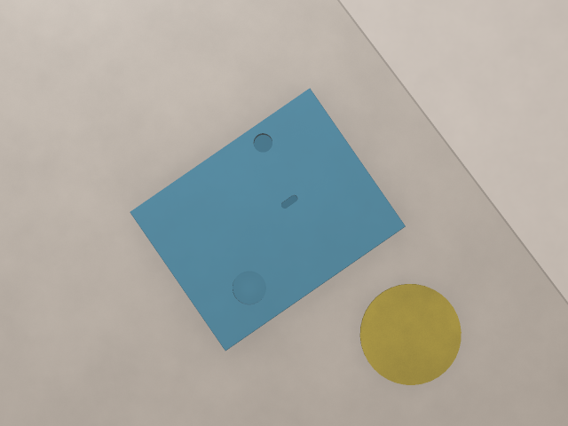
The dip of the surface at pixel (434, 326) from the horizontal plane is 0°.
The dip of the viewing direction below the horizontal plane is 89°.
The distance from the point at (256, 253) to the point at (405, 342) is 15 centimetres.
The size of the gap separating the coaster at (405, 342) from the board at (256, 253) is 4 centimetres.
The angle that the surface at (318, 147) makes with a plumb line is 90°.
